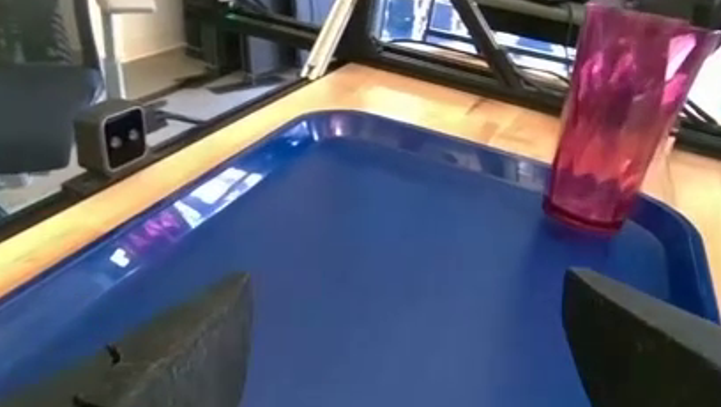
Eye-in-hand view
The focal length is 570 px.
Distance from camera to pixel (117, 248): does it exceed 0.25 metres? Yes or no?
yes
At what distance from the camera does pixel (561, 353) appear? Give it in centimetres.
approximately 34.6 centimetres
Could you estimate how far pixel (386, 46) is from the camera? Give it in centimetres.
approximately 80.3 centimetres
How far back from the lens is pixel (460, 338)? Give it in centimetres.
approximately 34.5 centimetres
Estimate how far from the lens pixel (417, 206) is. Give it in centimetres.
approximately 47.7 centimetres
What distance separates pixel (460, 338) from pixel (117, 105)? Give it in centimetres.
approximately 30.8 centimetres
